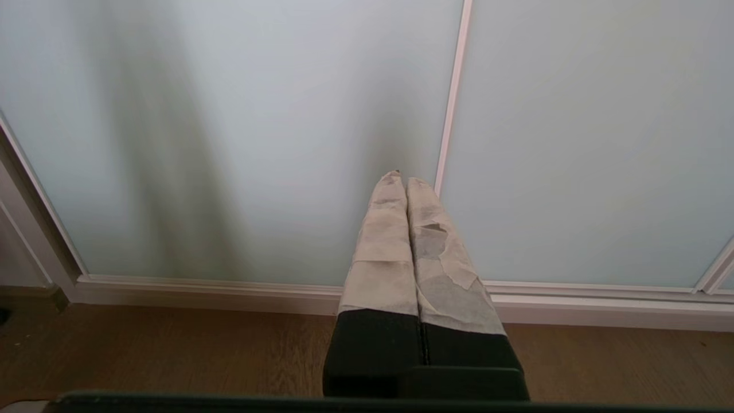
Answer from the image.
Of the spot at pixel [58, 367] and the spot at pixel [89, 112], the more remote from the camera is the spot at pixel [58, 367].
The spot at pixel [400, 54] and the spot at pixel [247, 112] sit about 28 cm from each other.
From the look of it, the spot at pixel [366, 106] is 64 cm from the camera.
